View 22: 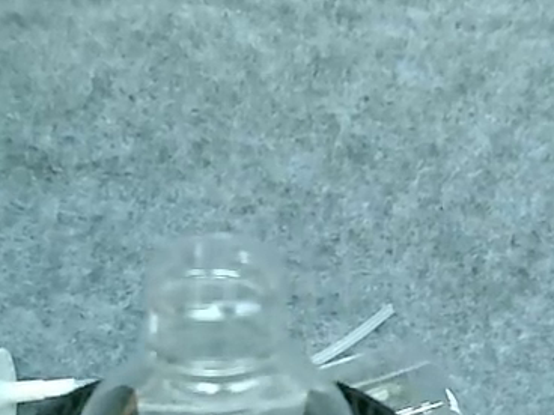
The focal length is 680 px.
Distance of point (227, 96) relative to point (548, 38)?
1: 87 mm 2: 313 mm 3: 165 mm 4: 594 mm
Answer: 1
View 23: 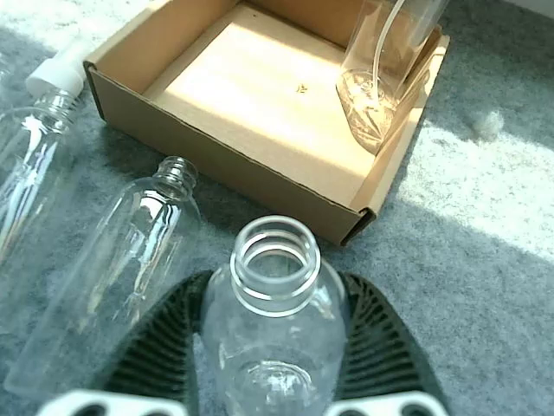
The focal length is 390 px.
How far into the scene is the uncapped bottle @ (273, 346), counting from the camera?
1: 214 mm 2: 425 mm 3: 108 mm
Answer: 3
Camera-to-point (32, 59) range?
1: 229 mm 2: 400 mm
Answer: 1
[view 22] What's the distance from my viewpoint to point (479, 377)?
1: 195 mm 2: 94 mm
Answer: 1
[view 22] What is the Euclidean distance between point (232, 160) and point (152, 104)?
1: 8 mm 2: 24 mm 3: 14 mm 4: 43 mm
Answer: 2
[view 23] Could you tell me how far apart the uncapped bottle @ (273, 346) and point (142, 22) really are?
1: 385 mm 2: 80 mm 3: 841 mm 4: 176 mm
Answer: 4
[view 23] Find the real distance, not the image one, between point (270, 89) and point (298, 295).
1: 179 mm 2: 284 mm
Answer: 1
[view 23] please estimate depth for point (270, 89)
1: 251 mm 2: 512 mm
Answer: 1
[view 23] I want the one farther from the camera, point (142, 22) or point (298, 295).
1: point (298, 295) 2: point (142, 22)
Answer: 2
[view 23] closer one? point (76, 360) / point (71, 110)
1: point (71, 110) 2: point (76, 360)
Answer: 2
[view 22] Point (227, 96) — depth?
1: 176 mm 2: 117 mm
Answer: 1
